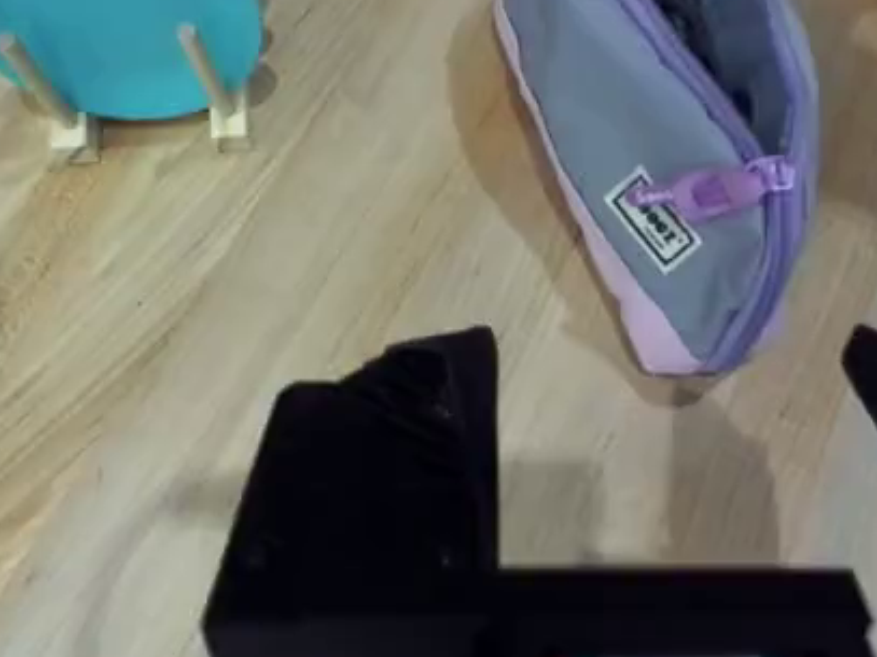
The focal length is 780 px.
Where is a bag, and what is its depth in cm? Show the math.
Position in the image: (645, 18)
Edges: (553, 164), (809, 55)
Size in pixels = sqrt((809 - 553)^2 + (164 - 55)^2) = 278 px
Actual size: about 10.6 cm
Depth = focal length * actual size / size in pixels = 780 * 10.6 / 278 = 29.7 cm
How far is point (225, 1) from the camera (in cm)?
30.7
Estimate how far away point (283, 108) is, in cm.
37.3
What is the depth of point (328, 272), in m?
0.35
